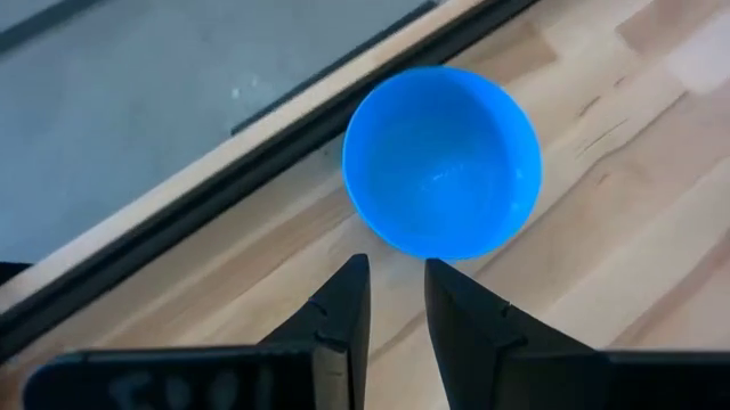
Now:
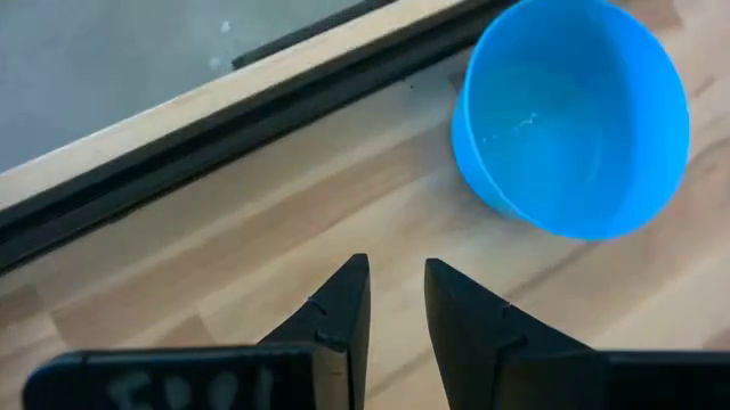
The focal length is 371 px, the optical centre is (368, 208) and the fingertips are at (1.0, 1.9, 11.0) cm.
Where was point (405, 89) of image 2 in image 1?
[320, 156]
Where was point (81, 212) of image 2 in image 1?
[101, 276]
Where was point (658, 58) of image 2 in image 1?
[506, 104]
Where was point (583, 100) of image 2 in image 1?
[466, 142]
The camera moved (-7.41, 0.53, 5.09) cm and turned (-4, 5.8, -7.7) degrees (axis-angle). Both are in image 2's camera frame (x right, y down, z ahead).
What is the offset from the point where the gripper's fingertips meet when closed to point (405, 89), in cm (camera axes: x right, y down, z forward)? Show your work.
Same point in image 1: (320, 156)
Lens distortion: small
Without the rotation = (320, 156) rotated by (4, -5.8, 7.7) degrees = (290, 119)
Parallax in x = 290 - 405 = -115 px
Pixels from centre = 290 - 368 = -78 px
Depth = (focal length * move right - pixels from centre * move ahead) / parallax = (371 * (-7.41) - (-78) * 5.09) / (-115) = (-2749.11 - (-397.02)) / (-115) = -2352.09 / (-115) = 20.5 cm
Right of the camera = (x - centre x) * depth / focal length = (405 - 368) * 20.5 / 371 = 2.0 cm
Down from the camera = (y - centre y) * depth / focal length = (89 - 208) * 20.5 / 371 = -6.6 cm
Offset = (right, down, depth) - fingertips = (2.0, -6.6, 20.5) - (1.0, 1.9, 11.0) = (1.0, -8.5, 9.5) cm
If I closed now, would that point be between the fingertips? no
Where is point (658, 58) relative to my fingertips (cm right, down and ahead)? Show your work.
Same point in image 1: (506, 104)
Lens distortion: small
Without the rotation = (506, 104) rotated by (4, -5.8, 7.7) degrees = (481, 96)
Parallax in x = 481 - 658 = -177 px
Pixels from centre = 481 - 368 = 113 px
Depth = (focal length * move right - pixels from centre * move ahead) / parallax = (371 * (-7.41) - 113 * 5.09) / (-177) = (-2749.11 - 575.17) / (-177) = -3324.28 / (-177) = 18.8 cm
Right of the camera: about 15.0 cm
Down from the camera: about -7.7 cm
Offset = (right, down, depth) - fingertips = (15.0, -7.7, 18.8) - (1.0, 1.9, 11.0) = (14.0, -9.6, 7.8) cm
If I closed now, would that point be between the fingertips? no
